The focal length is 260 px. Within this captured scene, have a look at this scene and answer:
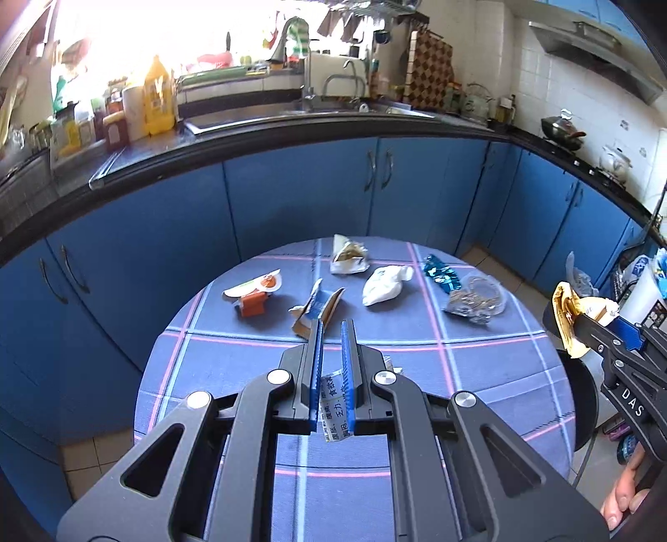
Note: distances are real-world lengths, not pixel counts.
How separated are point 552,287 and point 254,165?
1.654 meters

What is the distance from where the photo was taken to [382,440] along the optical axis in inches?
8.27

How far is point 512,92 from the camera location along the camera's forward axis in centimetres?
120.4

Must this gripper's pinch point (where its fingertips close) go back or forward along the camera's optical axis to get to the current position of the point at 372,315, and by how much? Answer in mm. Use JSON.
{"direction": "forward", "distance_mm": 204}

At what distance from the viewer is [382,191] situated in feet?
2.237

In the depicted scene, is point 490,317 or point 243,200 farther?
point 243,200

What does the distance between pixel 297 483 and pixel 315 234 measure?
534 mm

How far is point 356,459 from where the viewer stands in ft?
0.641

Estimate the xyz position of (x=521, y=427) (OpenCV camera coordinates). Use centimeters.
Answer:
(22.6, 19.2, 19.9)

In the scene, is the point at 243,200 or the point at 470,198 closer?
the point at 243,200

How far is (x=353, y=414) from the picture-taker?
0.214 feet

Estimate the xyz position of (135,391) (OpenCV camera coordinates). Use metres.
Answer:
(-0.574, 0.361, 0.517)

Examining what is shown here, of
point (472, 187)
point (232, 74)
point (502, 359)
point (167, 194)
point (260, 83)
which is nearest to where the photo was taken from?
point (502, 359)

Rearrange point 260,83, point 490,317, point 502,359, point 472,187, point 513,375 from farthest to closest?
point 472,187 > point 260,83 > point 490,317 > point 502,359 > point 513,375

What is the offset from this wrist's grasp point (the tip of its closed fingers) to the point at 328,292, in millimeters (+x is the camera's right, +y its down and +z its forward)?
(-6, 0, 227)

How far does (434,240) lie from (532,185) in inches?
29.22

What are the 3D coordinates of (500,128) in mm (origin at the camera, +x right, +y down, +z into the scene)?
(1134, -944, 1277)

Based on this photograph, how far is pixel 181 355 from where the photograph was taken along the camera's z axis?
266 mm

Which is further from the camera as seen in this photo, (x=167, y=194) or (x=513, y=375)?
(x=167, y=194)

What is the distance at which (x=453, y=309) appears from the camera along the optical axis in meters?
0.320

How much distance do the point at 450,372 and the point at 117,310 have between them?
0.605 m

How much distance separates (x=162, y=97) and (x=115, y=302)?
54.2 centimetres

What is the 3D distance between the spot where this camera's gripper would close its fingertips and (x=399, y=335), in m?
0.205

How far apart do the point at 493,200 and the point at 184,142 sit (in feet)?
5.114

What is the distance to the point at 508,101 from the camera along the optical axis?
3.770 feet

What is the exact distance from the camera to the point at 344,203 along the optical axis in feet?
2.052

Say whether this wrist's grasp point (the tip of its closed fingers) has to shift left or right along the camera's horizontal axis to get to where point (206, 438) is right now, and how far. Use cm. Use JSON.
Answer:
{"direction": "left", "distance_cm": 3.4}
